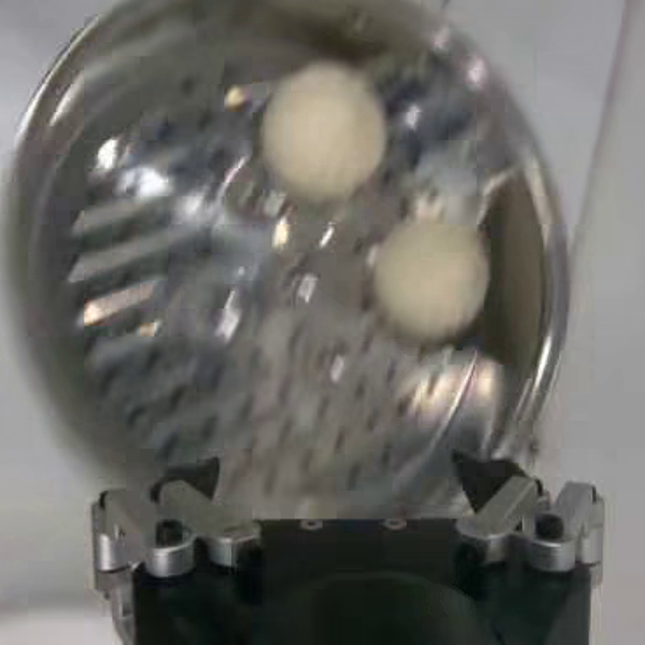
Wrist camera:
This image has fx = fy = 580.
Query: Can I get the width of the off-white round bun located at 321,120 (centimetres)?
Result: Just about 7.2 centimeters.
